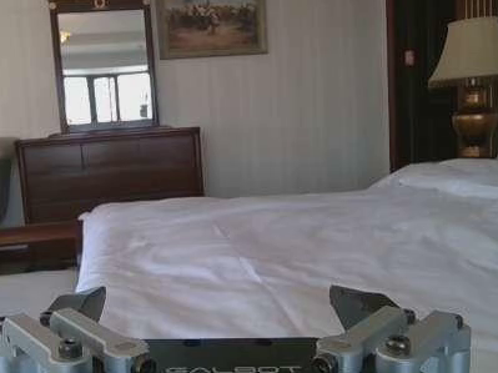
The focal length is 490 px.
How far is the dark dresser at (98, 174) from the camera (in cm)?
307.3
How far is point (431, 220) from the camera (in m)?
1.08
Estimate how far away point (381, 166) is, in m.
3.86
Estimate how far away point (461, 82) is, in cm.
250.8
